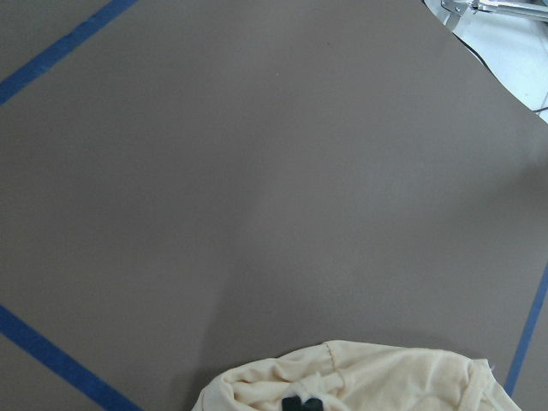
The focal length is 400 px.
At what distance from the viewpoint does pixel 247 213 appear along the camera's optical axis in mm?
263

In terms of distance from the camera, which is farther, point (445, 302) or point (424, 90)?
point (424, 90)

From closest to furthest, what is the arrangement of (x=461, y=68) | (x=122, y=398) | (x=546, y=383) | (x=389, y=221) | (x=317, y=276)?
(x=122, y=398), (x=317, y=276), (x=389, y=221), (x=546, y=383), (x=461, y=68)

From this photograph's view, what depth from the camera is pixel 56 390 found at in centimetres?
20.3

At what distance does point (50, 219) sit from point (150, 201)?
54 millimetres

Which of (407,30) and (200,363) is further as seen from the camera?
(407,30)

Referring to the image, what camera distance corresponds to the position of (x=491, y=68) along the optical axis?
55.6 cm

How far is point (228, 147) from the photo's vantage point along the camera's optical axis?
0.880 feet

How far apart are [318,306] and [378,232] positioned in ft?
0.24

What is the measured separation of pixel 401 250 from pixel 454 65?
0.19 metres

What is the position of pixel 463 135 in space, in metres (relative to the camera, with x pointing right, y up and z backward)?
(0.168, 0.064, -0.353)

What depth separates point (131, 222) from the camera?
23.5 cm

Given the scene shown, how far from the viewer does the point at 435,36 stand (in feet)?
1.21

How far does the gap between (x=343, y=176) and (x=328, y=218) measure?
3.6cm

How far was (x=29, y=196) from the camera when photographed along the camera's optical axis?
0.717 feet

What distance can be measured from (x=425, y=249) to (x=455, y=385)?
10.1cm

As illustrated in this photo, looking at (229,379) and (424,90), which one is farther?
(424,90)

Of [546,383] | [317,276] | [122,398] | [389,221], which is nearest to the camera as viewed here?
[122,398]

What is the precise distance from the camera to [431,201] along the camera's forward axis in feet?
1.06

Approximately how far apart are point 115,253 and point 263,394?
0.390 feet

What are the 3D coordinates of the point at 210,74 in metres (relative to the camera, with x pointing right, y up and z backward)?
(-0.044, 0.093, -0.275)

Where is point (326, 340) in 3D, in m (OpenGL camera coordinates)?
(0.035, -0.088, -0.264)

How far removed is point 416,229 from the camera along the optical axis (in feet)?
1.02
